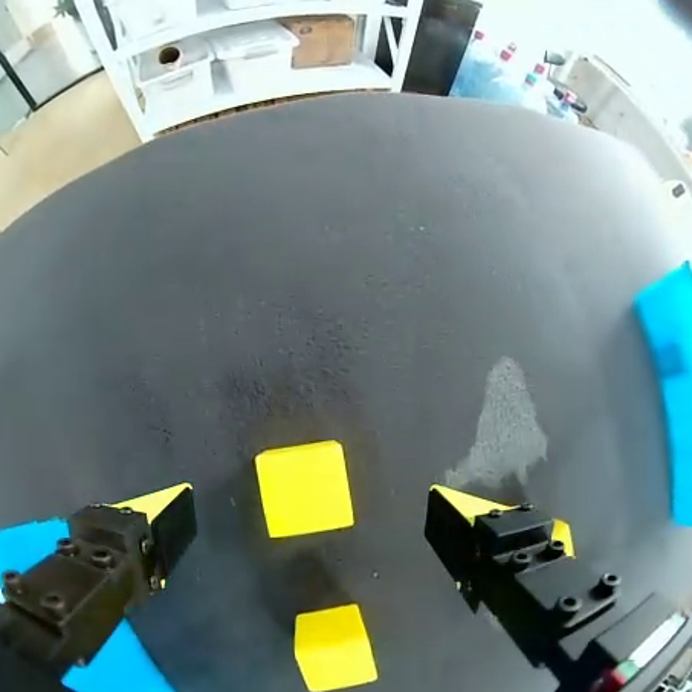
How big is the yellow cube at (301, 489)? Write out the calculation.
Physical size ≈ 3.0 cm
Endpoints: (262, 496), (348, 482)
Size in pixels = √((348 − 262)² + (496 − 482)²) = 87 px
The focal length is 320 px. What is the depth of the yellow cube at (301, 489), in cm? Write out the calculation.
Distance from the camera = focal length × physical size / size in pixels = 320 × 3.0 / 87 = 11.0 cm
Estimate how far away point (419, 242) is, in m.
0.153
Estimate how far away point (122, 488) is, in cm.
13.0
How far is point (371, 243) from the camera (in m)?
0.152
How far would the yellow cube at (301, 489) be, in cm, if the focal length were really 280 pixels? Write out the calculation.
Distance from the camera = focal length × physical size / size in pixels = 280 × 3.0 / 87 = 9.7 cm
